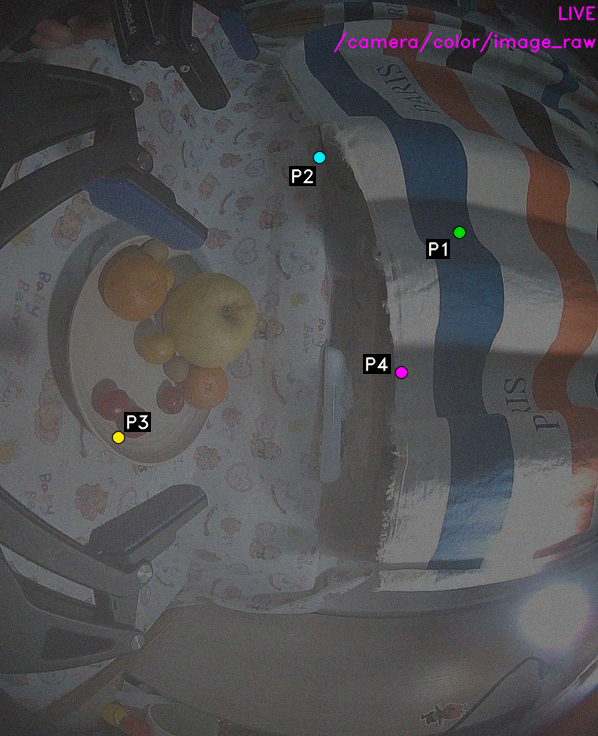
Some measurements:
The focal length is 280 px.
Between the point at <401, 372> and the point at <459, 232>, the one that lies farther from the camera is the point at <401, 372>.
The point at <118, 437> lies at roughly 190 millimeters from the camera.
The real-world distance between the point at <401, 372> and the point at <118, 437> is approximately 291 millimeters.
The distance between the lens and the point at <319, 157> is 295 millimeters.
